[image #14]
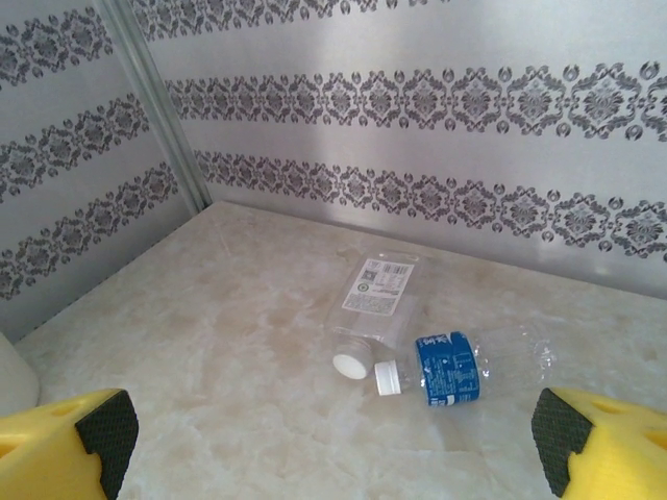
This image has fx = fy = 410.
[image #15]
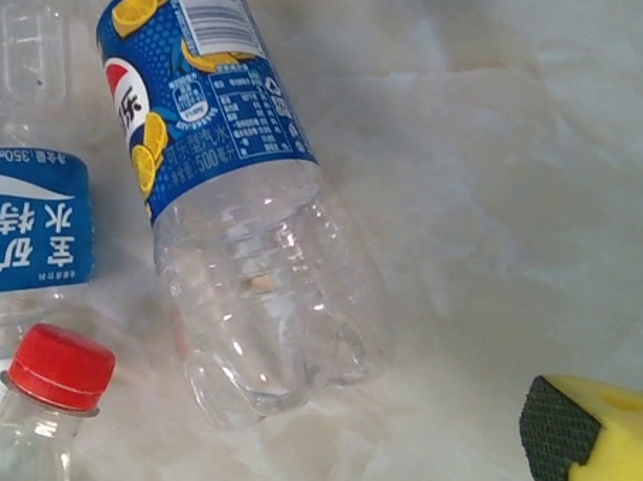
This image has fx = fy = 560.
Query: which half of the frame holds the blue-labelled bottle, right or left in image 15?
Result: left
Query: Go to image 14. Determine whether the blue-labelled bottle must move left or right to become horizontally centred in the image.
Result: left
